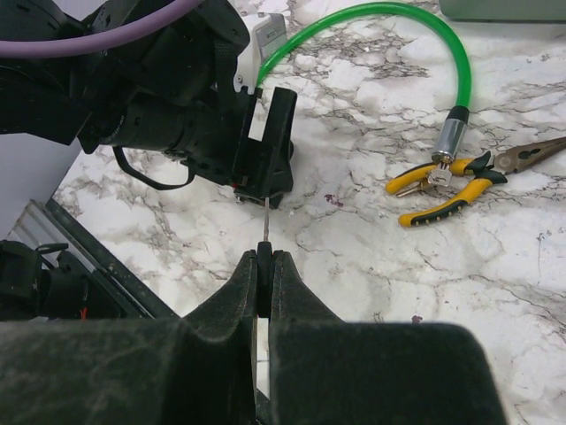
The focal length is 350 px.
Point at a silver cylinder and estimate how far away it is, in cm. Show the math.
Position in the image: (447, 146)
Edges: (440, 162), (457, 119)
Size in pixels = √((457 - 440)² + (162 - 119)²) = 46 px
Physical size ≈ 4.3 cm
Depth = focal length · physical size / size in pixels = 350 · 4.3 / 46 = 32.7 cm
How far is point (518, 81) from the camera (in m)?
0.330
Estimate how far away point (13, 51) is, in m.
0.167
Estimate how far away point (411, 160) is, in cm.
35.2
